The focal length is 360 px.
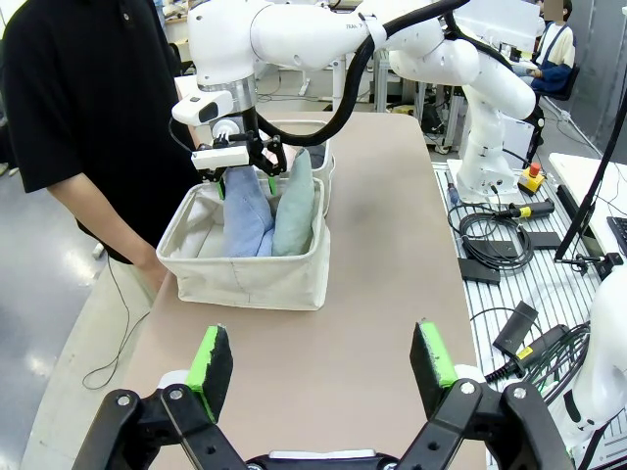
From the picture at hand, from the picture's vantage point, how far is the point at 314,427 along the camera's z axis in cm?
47.4

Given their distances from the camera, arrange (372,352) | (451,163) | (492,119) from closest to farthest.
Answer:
(372,352), (492,119), (451,163)

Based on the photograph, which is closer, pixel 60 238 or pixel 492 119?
pixel 492 119

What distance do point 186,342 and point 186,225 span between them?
245 millimetres

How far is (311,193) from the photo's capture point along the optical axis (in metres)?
0.629

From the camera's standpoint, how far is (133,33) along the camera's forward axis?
55.5 cm

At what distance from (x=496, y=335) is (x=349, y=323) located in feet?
1.253

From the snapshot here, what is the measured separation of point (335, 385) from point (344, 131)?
794 mm

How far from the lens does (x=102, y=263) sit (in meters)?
1.970

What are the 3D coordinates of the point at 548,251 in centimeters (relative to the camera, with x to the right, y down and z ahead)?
(68.5, 3.6, 87.4)

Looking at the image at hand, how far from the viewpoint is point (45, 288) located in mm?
1827

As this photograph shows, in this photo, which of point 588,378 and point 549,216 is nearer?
point 588,378

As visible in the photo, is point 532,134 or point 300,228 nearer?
point 300,228

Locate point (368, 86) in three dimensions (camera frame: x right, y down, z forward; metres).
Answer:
(0.601, -1.617, 3.506)

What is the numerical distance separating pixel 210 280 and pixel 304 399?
0.256 meters

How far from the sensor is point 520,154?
7.005 feet

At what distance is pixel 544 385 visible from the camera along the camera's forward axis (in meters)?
0.583

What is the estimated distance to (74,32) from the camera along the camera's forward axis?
0.453m

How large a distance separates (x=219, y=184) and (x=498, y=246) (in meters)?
0.734

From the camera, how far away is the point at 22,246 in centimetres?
212.5

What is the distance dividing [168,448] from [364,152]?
0.863 meters

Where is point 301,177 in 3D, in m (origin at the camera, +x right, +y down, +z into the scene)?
(-0.019, -0.107, 0.612)

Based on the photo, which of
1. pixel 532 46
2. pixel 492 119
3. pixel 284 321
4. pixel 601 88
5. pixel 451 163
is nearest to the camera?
pixel 284 321
